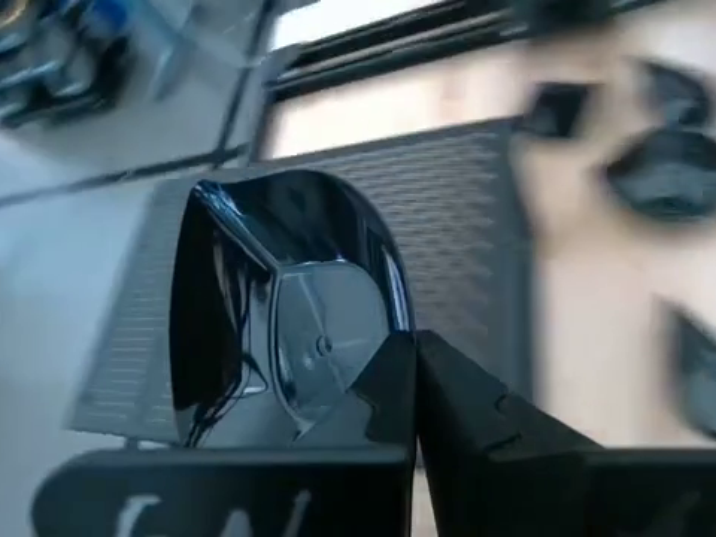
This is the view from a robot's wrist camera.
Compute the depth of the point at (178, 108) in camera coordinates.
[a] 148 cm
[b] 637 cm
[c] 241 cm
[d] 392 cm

[c] 241 cm

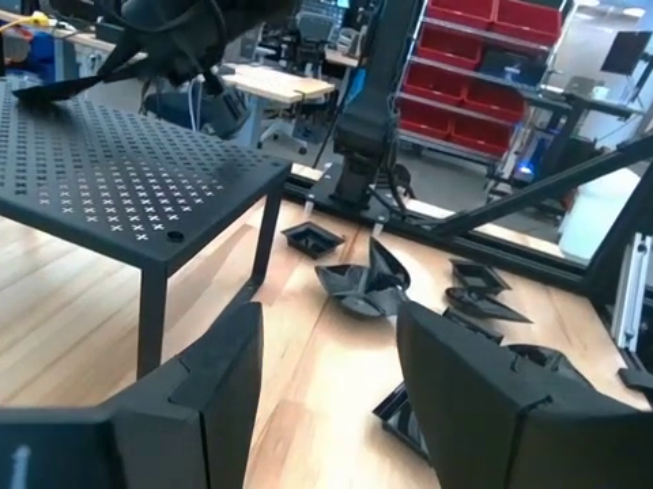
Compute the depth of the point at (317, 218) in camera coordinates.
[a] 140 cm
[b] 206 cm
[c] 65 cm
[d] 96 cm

[c] 65 cm

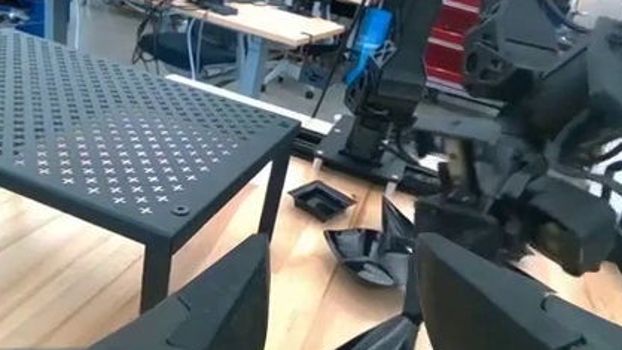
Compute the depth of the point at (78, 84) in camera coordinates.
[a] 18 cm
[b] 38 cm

[b] 38 cm

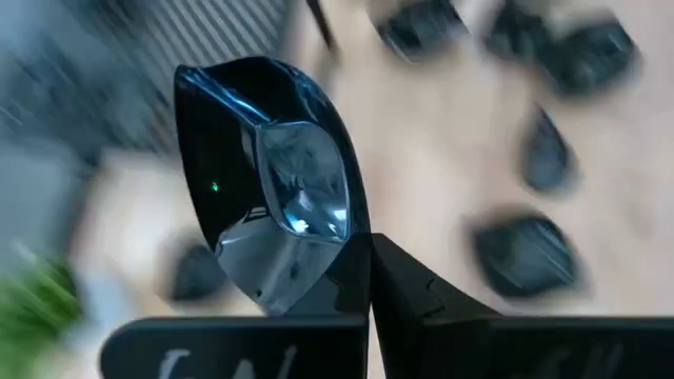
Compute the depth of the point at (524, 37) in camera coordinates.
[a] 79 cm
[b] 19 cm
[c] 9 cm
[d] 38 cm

[d] 38 cm

